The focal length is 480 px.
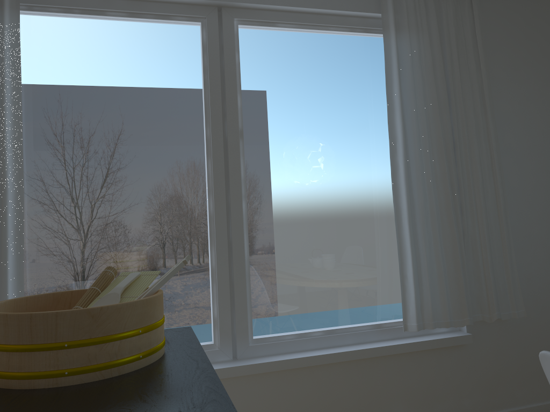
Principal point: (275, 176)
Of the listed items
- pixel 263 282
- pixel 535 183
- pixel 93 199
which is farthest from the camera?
pixel 535 183

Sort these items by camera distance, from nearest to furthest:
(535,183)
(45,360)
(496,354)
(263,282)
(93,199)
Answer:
(45,360)
(93,199)
(263,282)
(496,354)
(535,183)

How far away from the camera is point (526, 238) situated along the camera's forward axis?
2968 millimetres

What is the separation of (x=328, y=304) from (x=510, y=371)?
1195 mm

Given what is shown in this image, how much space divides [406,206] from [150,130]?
57.9 inches

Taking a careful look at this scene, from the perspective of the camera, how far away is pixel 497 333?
2.83 metres

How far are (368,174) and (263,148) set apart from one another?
65 centimetres

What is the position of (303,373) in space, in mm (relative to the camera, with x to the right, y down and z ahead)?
(148, 1032, 2487)

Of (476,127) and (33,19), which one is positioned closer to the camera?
(33,19)

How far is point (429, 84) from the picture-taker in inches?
111

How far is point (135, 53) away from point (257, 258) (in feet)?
4.21

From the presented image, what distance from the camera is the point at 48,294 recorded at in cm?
120

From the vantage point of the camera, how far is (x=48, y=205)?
233 cm

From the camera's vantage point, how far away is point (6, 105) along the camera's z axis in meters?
2.19

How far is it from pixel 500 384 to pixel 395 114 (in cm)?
171

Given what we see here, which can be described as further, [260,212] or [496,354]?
[496,354]

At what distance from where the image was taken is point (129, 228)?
243 centimetres

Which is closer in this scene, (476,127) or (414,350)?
(414,350)

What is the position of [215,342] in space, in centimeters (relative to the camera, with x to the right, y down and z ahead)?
(-31, 86, 246)

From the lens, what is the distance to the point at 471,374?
2.76 metres

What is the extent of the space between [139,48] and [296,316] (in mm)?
1681

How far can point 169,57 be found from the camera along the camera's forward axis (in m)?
2.58

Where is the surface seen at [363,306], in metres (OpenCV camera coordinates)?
(0.51, 0.75, 2.72)
